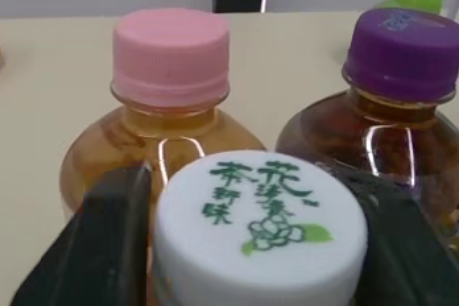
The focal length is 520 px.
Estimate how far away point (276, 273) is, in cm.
6.6
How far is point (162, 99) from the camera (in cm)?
12.0
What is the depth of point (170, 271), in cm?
7.2
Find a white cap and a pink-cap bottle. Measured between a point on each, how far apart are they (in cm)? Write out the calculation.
White cap: pixel (260, 235), depth ~ 7.0 cm
Pink-cap bottle: pixel (169, 50), depth ~ 11.7 cm
Gap across the image ~ 3.5 cm
Depth gap = 11.7 - 7.0 = 4.7 cm
Total distance = sqrt(gap across the image**2 + depth gap**2) = sqrt(3.5**2 + 4.7**2) = 5.9 cm
